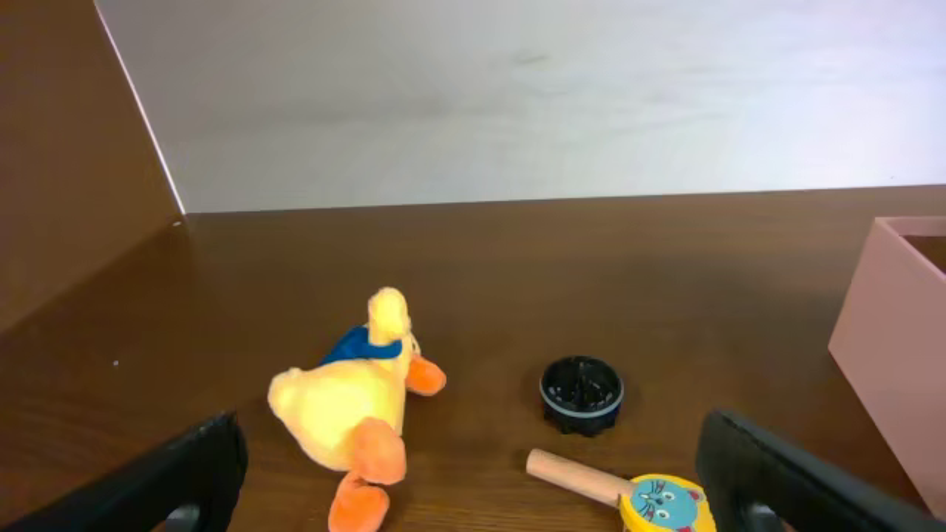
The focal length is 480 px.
If this photo were flipped horizontally, would the wooden handle appear on the right or left side of the gripper?
=> left
Which is safer from a crop that removes the top part of the photo, the wooden handle or the black round cap at (581, 395)?
=> the wooden handle
In the picture, if the black round cap at (581, 395) slid a little to the right, would the sideways gap between the black round cap at (581, 395) and the yellow plush duck widen?
=> yes
